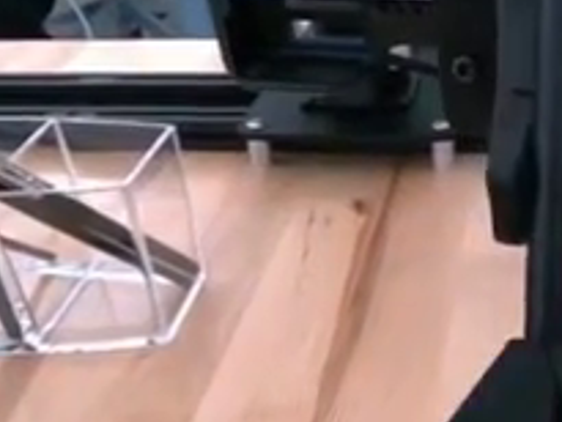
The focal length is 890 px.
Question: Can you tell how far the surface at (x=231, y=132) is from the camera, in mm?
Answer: 548 millimetres from the camera.

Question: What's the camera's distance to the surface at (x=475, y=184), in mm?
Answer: 475 millimetres or so.

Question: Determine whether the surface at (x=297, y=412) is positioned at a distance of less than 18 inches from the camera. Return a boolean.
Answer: true

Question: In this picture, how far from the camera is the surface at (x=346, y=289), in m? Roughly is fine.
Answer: About 0.41 metres.

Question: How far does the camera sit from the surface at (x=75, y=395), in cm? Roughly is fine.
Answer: 38 centimetres.

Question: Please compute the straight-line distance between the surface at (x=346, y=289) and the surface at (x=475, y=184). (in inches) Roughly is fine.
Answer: Looks like 4 inches.

